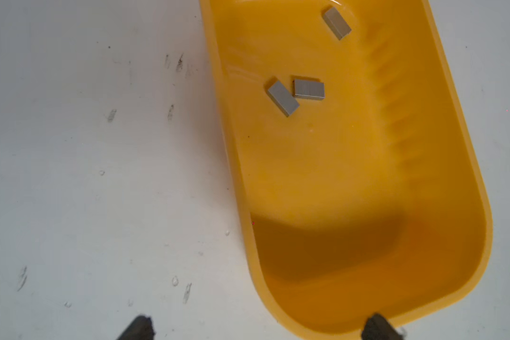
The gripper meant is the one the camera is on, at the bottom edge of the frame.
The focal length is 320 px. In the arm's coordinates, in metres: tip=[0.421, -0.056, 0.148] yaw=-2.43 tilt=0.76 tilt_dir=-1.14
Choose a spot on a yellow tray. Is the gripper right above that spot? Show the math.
Yellow tray: pixel (364, 203)
Going straight down, the gripper lands at: (202, 280)
Offset right in the picture: about 0.125 m
Offset up in the picture: about 0.050 m
Picture right, in the arm's axes = (cos(yaw), sin(yaw)) = (cos(-2.43), sin(-2.43)) = (-0.757, -0.653)
Picture up, in the arm's axes = (-sin(yaw), cos(yaw)) = (0.653, -0.757)
Move = offset right * picture right + offset up * picture up = 0.125 * (-0.757, -0.653) + 0.050 * (0.653, -0.757) = (-0.062, -0.119) m
New position = tip + move = (0.421, -0.056) + (-0.062, -0.119) = (0.359, -0.175) m
Length of the move = sqrt((-0.062)^2 + (-0.119)^2) = 0.134 m
Lined up (within 0.02 m)? 0.134 >= 0.02, so no
